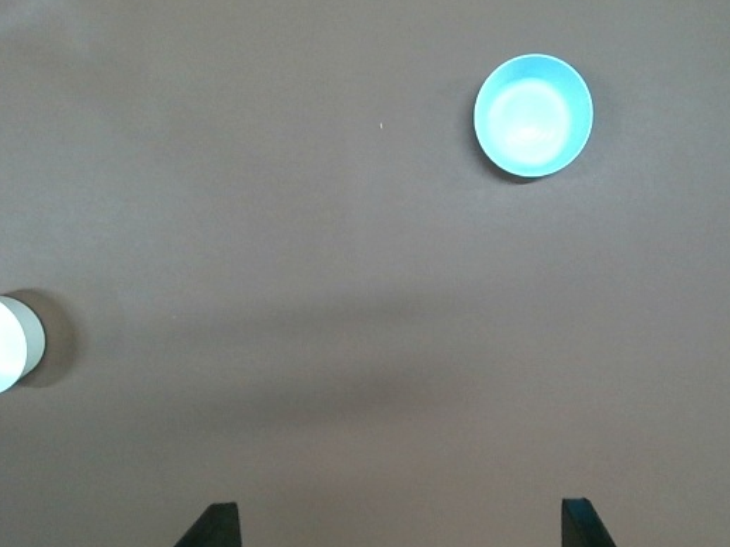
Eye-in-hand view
the blue bowl @ (533, 116) grip opening:
12 cm.
direct distance the blue bowl @ (533, 116)–the white bowl @ (0, 343):
63 cm.
